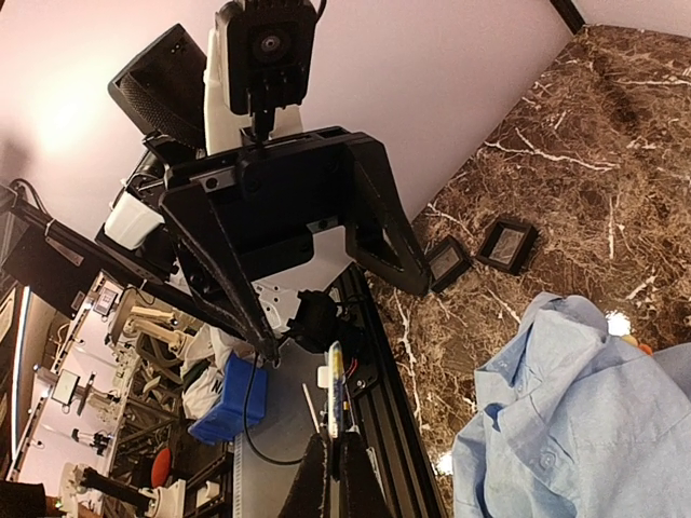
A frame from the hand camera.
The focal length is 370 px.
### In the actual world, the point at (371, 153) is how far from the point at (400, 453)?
about 42.2 centimeters

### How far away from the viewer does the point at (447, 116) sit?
about 62.9 centimeters

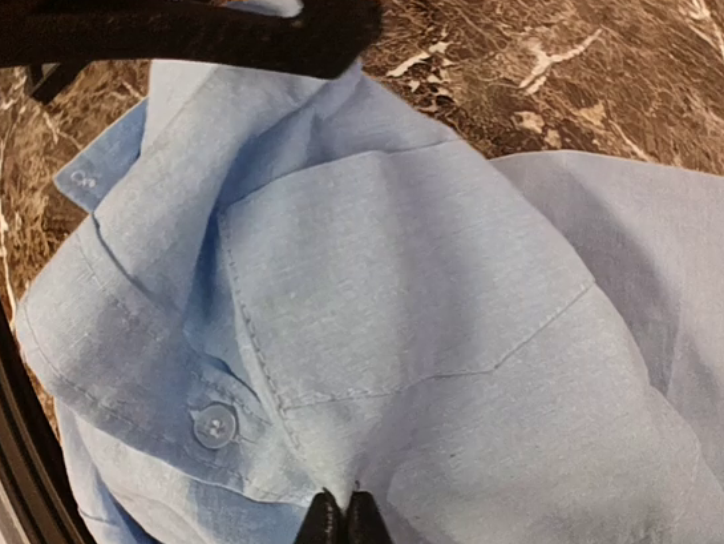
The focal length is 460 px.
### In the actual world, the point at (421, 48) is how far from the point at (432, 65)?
about 1.4 centimeters

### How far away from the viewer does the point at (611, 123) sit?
about 20.2 centimeters

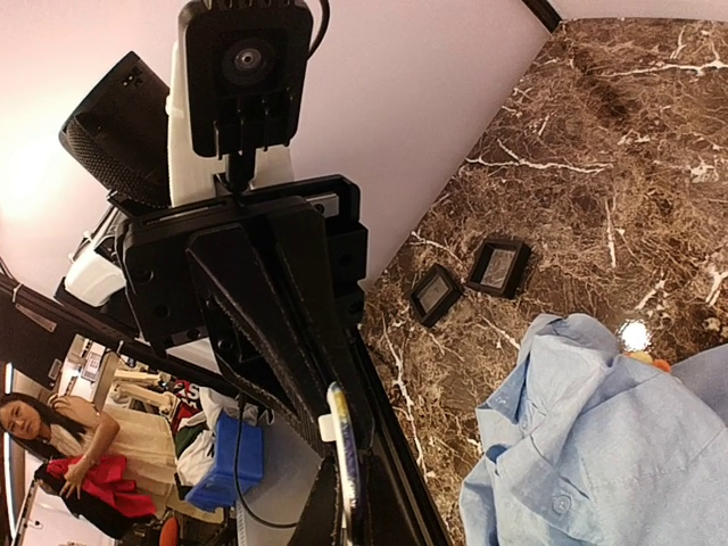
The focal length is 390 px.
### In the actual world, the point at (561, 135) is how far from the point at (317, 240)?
about 48.7 centimeters

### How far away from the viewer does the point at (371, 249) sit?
about 72.2 centimeters

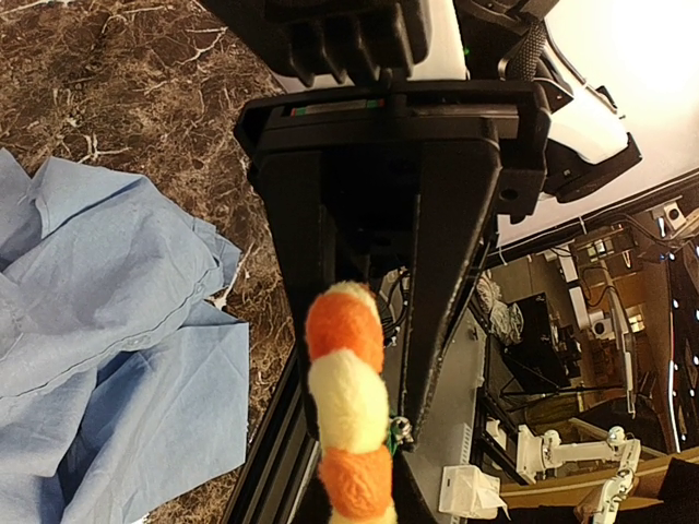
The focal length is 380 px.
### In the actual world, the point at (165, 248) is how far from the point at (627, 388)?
about 71.9 centimeters

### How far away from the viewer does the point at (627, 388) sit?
about 50.4 centimeters

